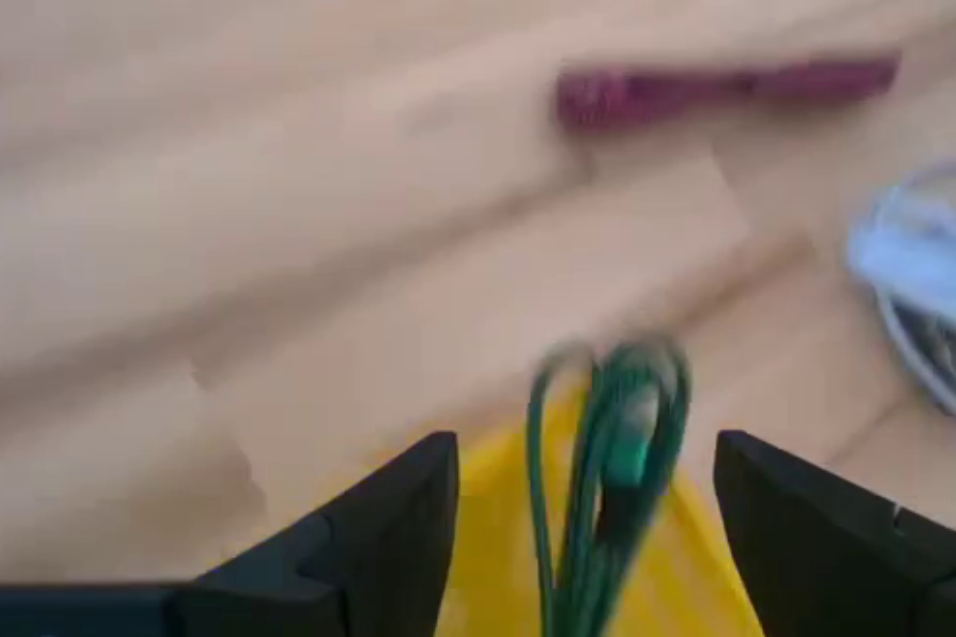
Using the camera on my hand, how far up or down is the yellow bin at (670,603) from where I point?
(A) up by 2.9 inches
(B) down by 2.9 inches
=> (B) down by 2.9 inches
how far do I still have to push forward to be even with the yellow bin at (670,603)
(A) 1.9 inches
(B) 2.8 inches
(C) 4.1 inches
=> (A) 1.9 inches
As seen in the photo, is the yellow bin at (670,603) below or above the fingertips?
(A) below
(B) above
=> (A) below
